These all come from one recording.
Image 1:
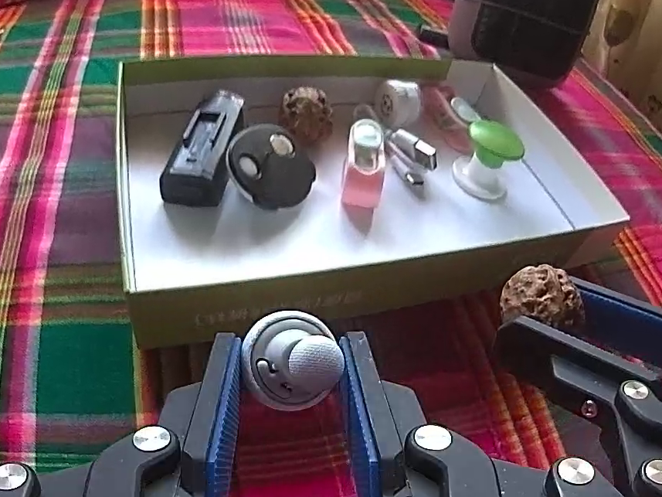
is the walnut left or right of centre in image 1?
right

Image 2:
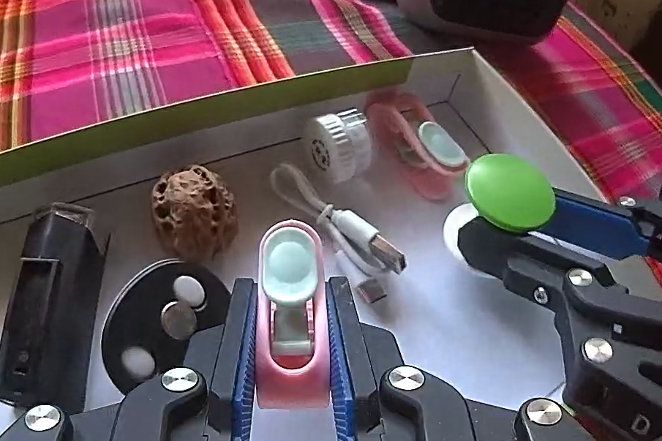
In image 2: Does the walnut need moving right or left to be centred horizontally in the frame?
right

